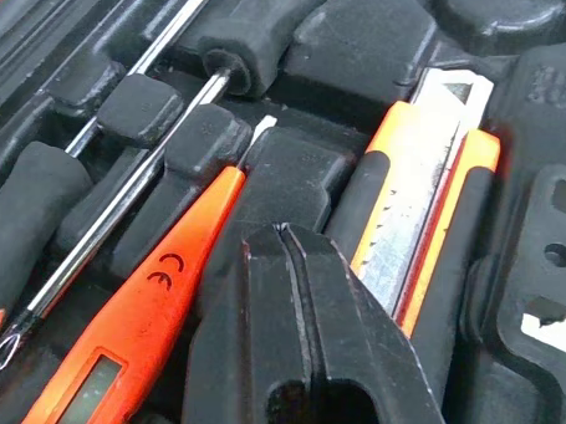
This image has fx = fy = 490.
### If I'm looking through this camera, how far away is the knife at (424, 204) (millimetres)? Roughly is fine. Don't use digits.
One hundred twelve millimetres.

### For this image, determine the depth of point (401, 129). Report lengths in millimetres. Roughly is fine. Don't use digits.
One hundred nineteen millimetres.

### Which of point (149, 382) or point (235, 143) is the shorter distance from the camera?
Point (149, 382).

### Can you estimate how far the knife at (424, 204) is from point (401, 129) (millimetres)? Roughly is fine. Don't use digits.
Twenty millimetres.

